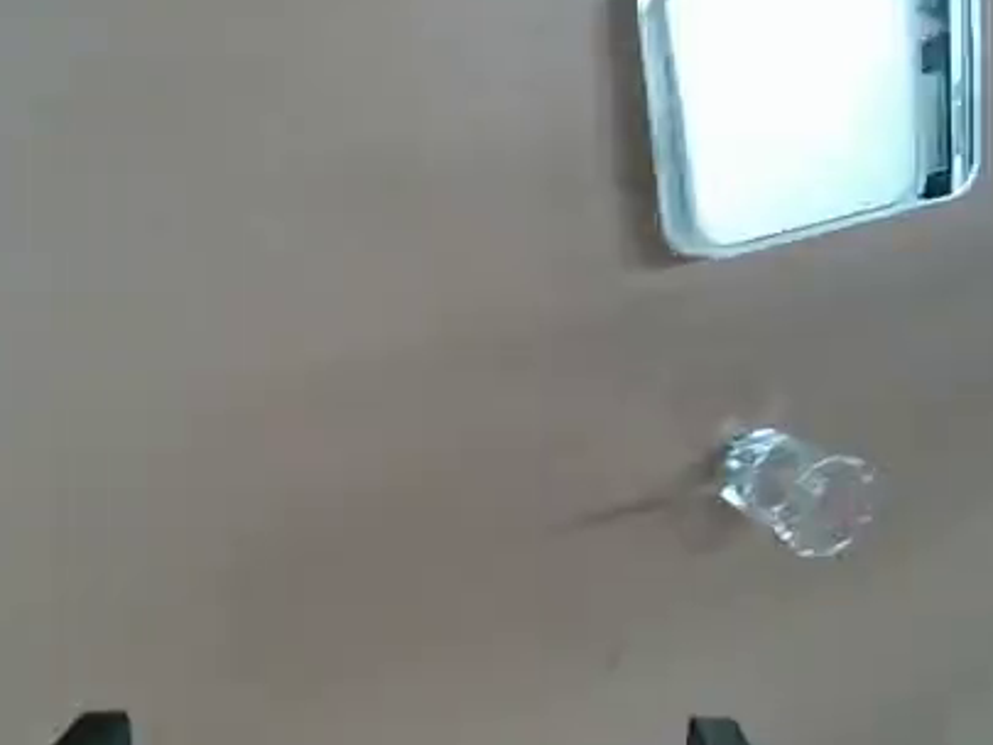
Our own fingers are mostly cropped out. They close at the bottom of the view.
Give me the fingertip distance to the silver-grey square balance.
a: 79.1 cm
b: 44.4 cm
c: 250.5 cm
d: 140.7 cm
b
